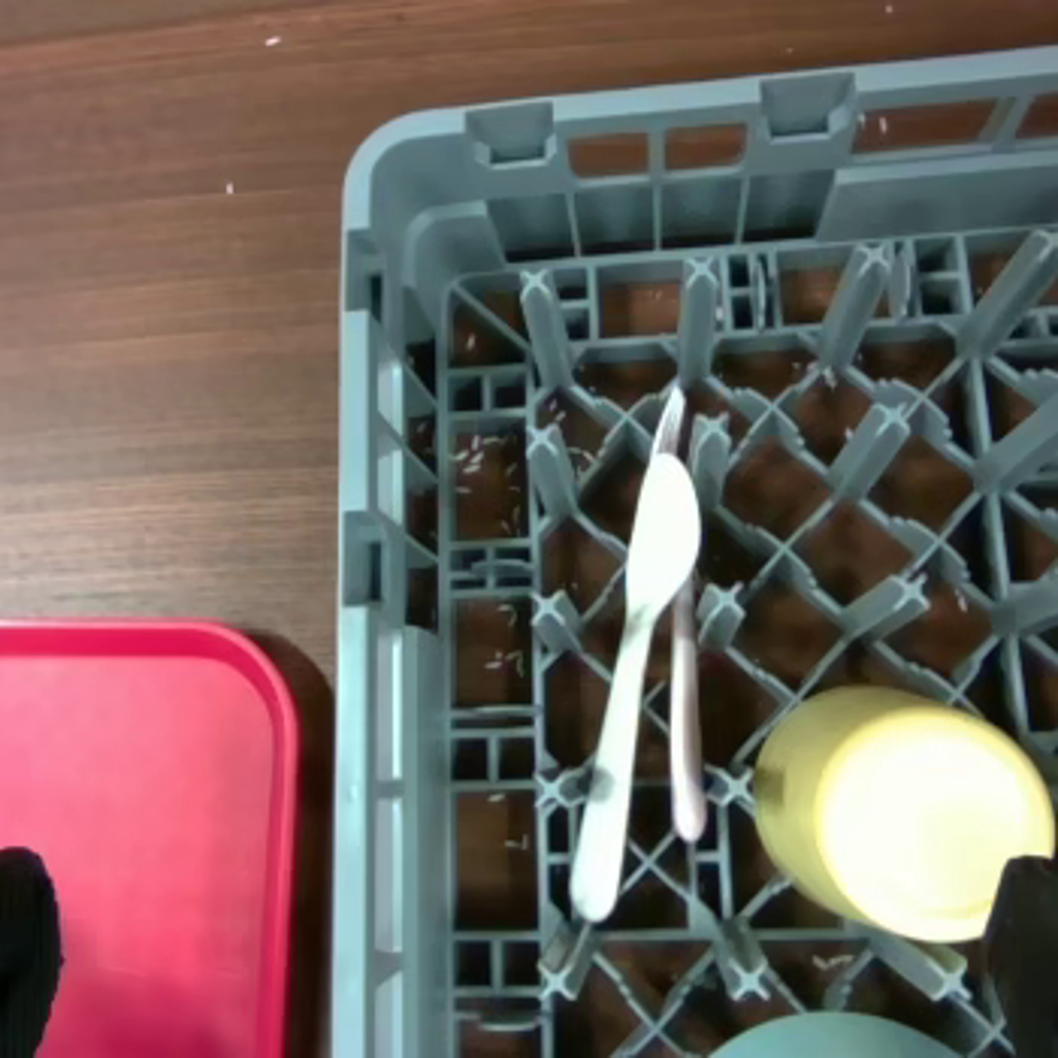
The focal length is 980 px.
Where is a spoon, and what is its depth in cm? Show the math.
Pixel: (663, 548)
Opposite edges: (586, 916), (681, 463)
Size in the image = √((681 − 586)² + (916 − 463)²) = 463 px
Actual size ≈ 15.3 cm
Depth = focal length × actual size ÷ size in the image = 980 × 15.3 ÷ 463 = 32.4 cm
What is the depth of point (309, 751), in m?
0.38
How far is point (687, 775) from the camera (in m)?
0.33
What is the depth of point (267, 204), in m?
0.44
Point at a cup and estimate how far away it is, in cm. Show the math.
Pixel: (899, 787)
Opposite edges: (867, 919), (939, 704)
Size in the image = √((939 − 867)² + (919 − 704)²) = 227 px
Actual size ≈ 5.6 cm
Depth = focal length × actual size ÷ size in the image = 980 × 5.6 ÷ 227 = 24.2 cm
